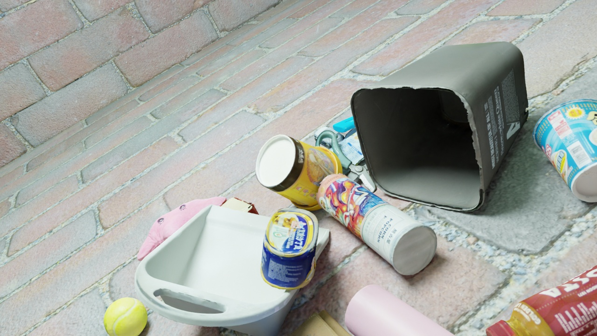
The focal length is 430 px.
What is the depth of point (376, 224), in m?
0.60
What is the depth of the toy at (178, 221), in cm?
82.7
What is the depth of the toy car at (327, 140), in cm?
93.4
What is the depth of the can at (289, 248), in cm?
57.9
